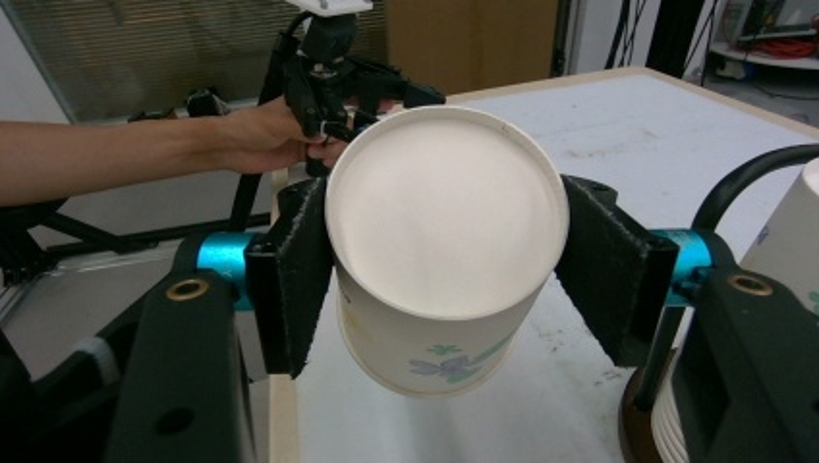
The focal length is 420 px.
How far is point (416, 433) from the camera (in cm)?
20.2
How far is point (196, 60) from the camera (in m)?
2.223
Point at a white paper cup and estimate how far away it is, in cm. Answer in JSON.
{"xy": [447, 207], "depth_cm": 9.9}
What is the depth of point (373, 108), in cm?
38.4
